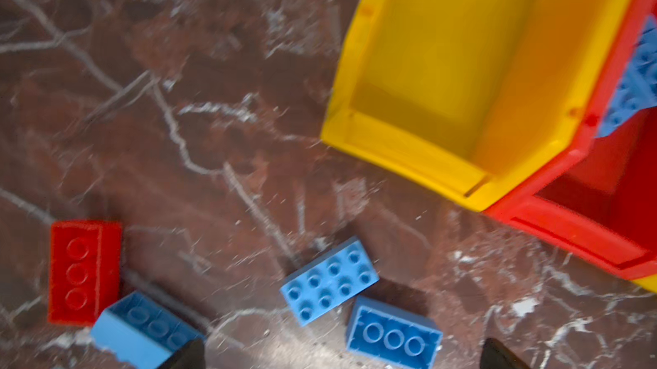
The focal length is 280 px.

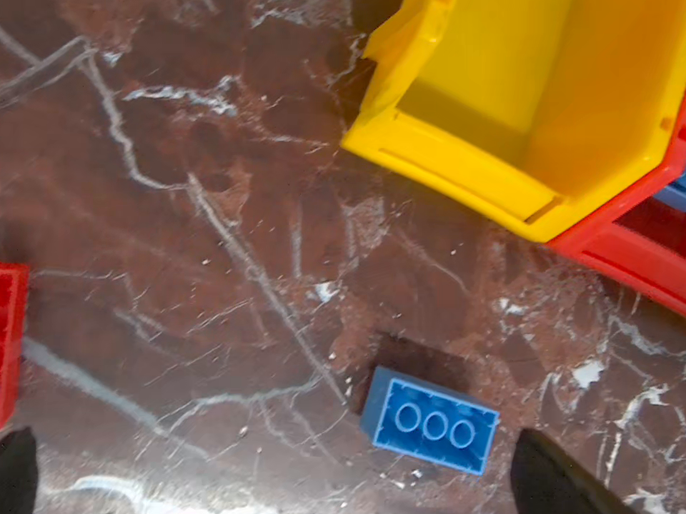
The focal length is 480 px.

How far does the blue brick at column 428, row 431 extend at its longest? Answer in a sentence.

It comes to about 7 centimetres.

